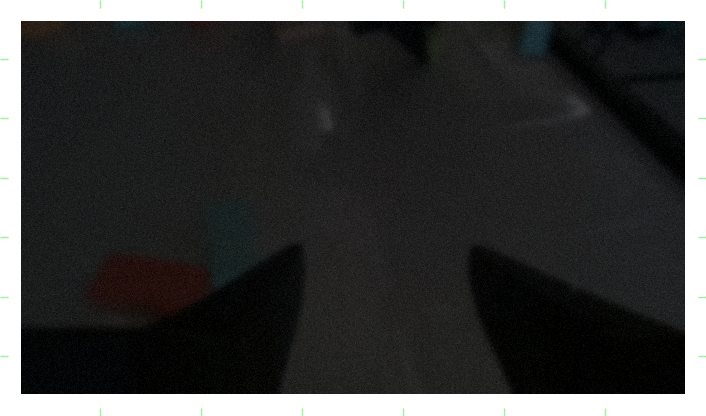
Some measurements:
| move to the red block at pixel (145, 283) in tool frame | Left by 0.135 m, down by 0.059 m, forward by 0.076 m. |
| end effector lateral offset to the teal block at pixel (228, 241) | Left by 0.092 m. |
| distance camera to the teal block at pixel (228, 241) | 0.223 m. |
